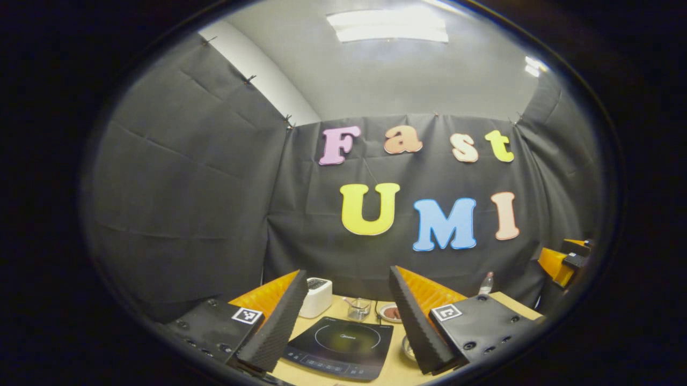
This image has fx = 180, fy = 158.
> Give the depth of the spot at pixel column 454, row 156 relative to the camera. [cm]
Looks like 93.4 centimetres.
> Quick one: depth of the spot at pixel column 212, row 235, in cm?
Somewhere near 66.3 centimetres.
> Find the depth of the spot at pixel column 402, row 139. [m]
I'd estimate 1.092 metres.
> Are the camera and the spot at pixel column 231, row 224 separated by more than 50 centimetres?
yes
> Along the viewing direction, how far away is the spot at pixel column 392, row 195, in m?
0.989 metres or so.
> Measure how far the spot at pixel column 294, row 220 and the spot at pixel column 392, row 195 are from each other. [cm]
Straight line: 66.8 centimetres.
